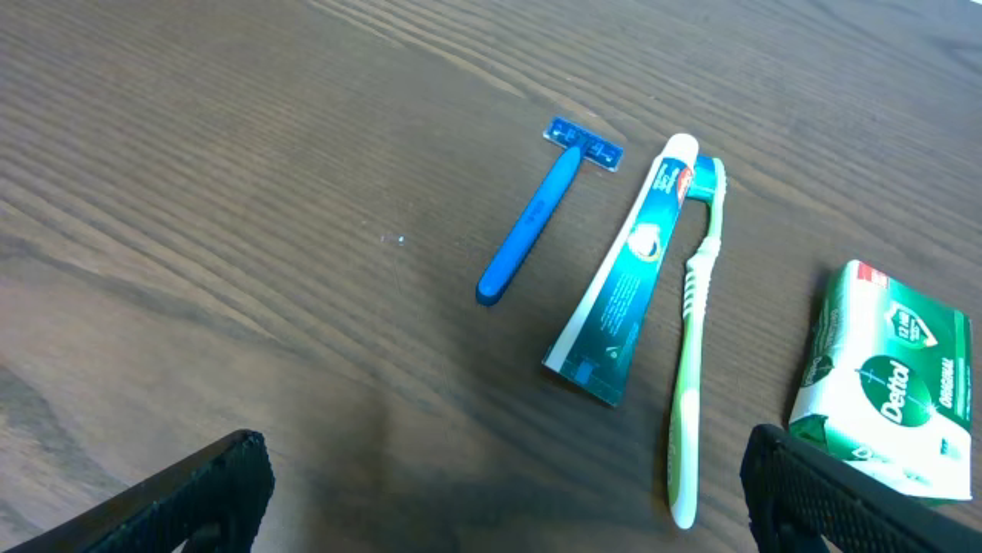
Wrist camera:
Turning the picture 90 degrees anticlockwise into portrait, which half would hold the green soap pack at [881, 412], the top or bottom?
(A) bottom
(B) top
B
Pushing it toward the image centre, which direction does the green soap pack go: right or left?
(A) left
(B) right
A
